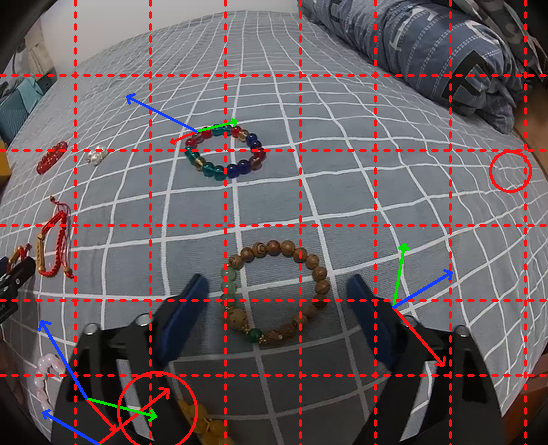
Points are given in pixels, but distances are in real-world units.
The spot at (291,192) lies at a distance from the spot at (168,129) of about 14.5 cm.
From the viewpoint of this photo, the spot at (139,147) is 16.3 cm away.
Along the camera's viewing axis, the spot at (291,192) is 14.2 cm out.
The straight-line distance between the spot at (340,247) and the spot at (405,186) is 8.3 cm.
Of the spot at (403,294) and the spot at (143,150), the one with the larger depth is the spot at (143,150).
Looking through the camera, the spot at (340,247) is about 12.3 cm away.
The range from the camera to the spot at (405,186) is 14.8 cm.
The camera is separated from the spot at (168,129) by 17.7 cm.
